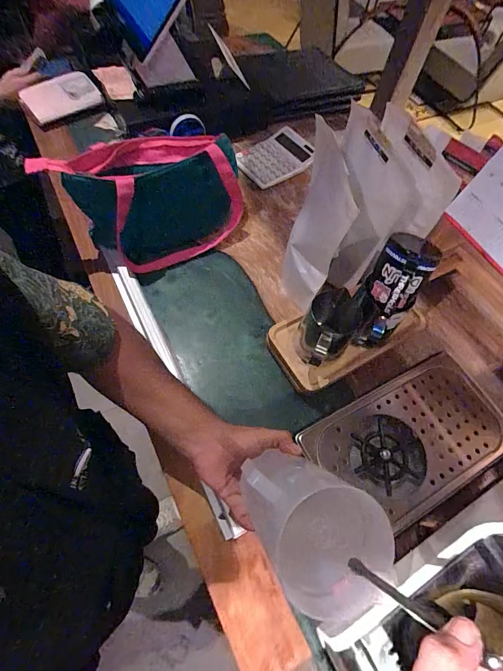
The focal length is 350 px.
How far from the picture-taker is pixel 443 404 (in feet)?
1.838

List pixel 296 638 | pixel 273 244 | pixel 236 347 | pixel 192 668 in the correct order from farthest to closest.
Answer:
pixel 192 668
pixel 273 244
pixel 236 347
pixel 296 638

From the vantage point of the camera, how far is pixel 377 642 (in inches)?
13.26

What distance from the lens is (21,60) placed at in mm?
835

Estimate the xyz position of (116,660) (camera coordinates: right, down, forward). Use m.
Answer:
(-0.406, 0.976, 1.062)

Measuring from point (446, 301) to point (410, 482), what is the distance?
1.221ft

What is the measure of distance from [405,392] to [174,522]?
3.264 ft

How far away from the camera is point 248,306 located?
67.9 cm

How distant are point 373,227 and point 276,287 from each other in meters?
0.214

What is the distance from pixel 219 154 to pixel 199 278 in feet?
0.740

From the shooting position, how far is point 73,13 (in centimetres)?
87.4

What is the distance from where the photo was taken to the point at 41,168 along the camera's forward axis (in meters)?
0.550

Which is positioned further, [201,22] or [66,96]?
[66,96]

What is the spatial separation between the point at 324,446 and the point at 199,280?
38.5 cm

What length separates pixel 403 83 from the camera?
4.993ft

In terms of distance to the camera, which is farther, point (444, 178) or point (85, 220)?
point (85, 220)

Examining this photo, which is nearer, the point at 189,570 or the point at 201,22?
the point at 201,22

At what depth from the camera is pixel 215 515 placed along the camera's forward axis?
49.8 cm

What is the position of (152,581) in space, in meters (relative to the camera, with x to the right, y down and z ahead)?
(-0.317, 0.788, 1.134)

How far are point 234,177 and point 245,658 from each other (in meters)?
0.727

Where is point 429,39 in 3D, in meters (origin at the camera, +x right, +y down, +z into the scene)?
(0.687, -1.143, 1.361)

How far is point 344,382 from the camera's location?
2.001 feet

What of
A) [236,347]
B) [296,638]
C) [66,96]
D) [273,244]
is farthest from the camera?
[66,96]
